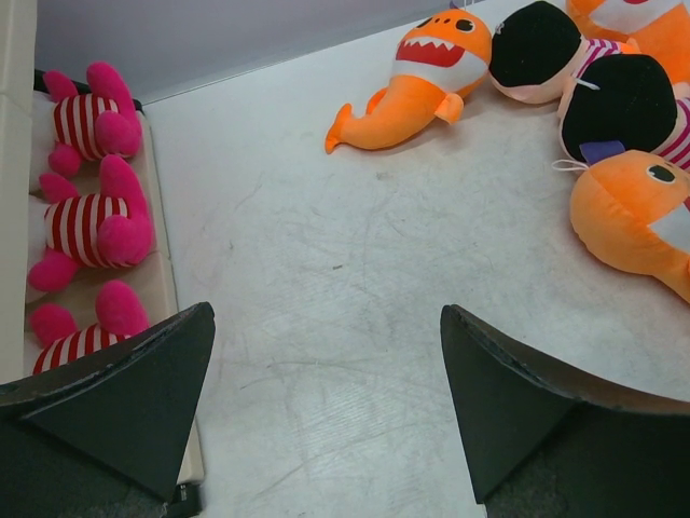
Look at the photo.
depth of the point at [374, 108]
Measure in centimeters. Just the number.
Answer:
53.1
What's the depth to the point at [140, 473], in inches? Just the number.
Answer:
3.8
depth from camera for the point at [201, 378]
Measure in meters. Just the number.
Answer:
0.135
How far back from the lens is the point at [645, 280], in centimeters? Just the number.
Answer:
41.1
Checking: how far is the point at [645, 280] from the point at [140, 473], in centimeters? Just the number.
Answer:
46.6
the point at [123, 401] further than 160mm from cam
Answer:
Nope
